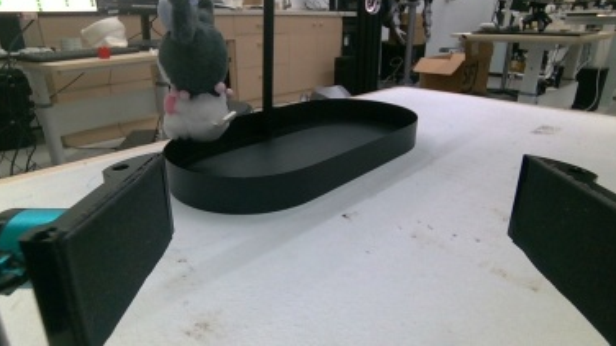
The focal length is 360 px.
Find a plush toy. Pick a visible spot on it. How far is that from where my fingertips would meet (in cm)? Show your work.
Where the fingertips would meet: pixel (335, 172), depth ~ 11.4 cm
Plush toy: pixel (192, 53), depth ~ 28.8 cm
Ahead = object depth - fingertip depth = 28.8 - 11.4 = 17.4 cm
Right of the fingertips ~ -10.1 cm
Down from the fingertips ~ -8.5 cm
Straight-line distance = sqrt(ahead**2 + right**2 + down**2) = sqrt(17.4**2 + (-10.1)**2 + (-8.5)**2) = 21.8 cm
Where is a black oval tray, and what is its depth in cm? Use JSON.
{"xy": [289, 153], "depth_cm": 37.9}
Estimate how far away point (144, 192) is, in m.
0.080
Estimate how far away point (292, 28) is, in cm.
313.0
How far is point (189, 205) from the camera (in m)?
0.273
